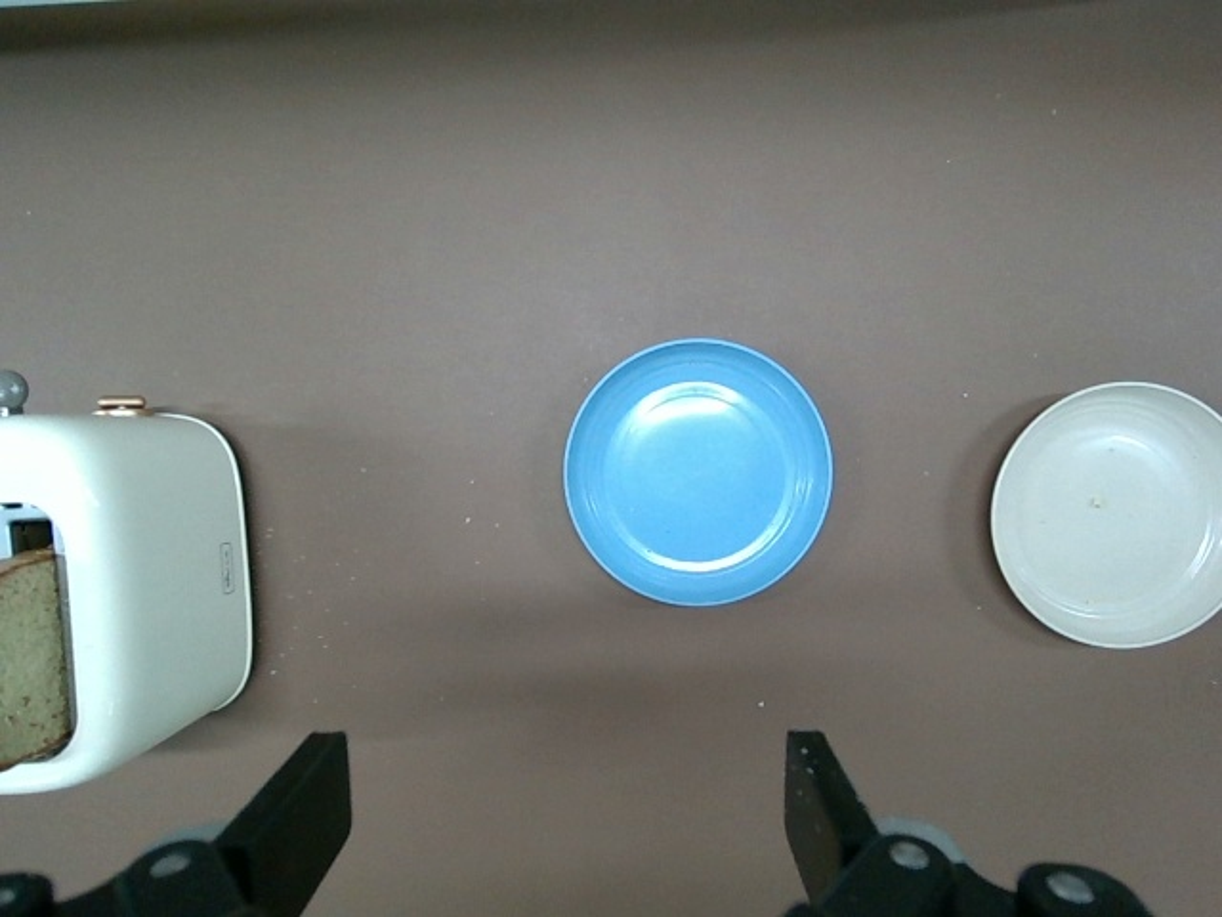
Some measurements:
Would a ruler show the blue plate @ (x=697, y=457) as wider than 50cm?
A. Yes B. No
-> B
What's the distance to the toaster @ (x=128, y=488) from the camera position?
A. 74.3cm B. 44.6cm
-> B
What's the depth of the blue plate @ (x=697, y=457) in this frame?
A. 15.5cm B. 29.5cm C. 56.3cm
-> C
